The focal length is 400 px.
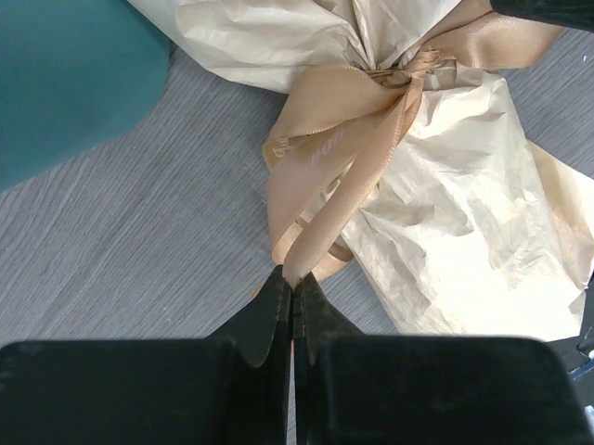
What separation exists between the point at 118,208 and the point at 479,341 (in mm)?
231

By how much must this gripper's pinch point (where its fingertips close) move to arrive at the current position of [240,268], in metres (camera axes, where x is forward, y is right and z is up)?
(0.099, -0.032, -0.010)

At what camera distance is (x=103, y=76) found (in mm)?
128

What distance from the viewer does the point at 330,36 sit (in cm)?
15.0

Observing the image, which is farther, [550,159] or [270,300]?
[550,159]

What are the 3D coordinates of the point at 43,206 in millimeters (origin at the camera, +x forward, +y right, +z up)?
(232, -148, 9)

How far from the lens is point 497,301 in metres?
0.173

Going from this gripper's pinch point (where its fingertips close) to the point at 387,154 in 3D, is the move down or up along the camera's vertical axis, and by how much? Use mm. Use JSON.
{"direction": "up", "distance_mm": 40}

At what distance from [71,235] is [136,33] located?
144 mm

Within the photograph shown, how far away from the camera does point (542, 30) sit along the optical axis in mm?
123

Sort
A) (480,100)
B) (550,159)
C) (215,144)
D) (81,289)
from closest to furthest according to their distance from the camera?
1. (480,100)
2. (550,159)
3. (215,144)
4. (81,289)

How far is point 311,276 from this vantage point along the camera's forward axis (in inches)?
4.95

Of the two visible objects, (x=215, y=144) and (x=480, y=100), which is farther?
(x=215, y=144)

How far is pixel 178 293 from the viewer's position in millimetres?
257

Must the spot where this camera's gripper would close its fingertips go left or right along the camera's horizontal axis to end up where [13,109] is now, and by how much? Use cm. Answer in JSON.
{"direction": "left", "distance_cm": 6.6}

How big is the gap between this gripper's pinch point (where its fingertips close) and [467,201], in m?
0.072

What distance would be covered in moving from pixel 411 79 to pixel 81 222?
200mm

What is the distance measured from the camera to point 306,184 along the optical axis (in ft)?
0.552

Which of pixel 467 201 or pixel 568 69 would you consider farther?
pixel 568 69

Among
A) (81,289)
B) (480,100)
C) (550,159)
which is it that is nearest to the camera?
(480,100)

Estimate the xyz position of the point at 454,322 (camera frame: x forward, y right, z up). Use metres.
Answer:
(0.184, 0.073, -0.046)

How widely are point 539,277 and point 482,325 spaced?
0.033 m

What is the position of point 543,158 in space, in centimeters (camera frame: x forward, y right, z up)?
(18.2, 11.3, 2.9)

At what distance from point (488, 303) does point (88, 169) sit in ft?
0.706

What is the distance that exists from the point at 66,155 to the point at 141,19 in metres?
0.058

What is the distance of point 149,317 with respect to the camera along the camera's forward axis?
0.266m

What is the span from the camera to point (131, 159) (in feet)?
0.718
